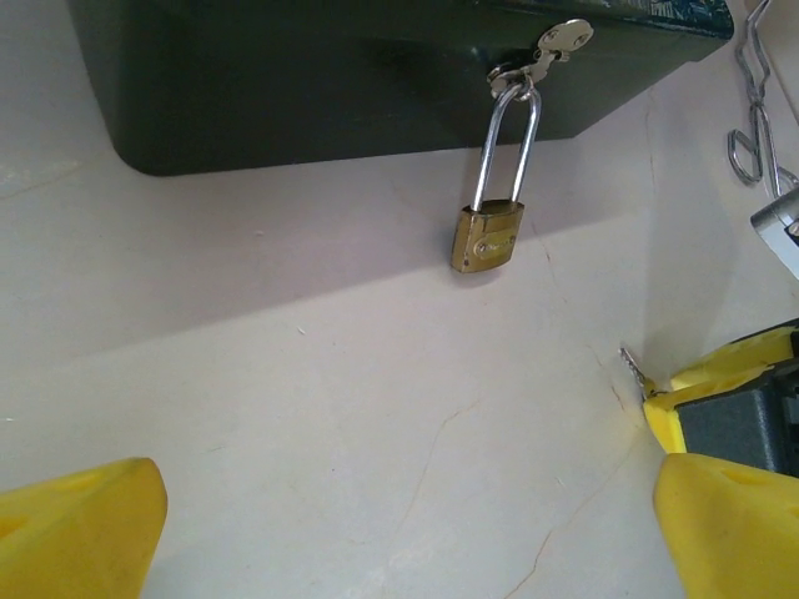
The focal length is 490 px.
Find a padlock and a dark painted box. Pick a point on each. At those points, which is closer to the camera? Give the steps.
Padlock: pixel (487, 231), depth ≈ 19.2 cm
Dark painted box: pixel (206, 84), depth ≈ 11.7 cm
Compare the depths: 11.7 < 19.2
Answer: dark painted box
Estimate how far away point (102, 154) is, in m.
0.147
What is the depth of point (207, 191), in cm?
16.1
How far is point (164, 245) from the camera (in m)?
0.149
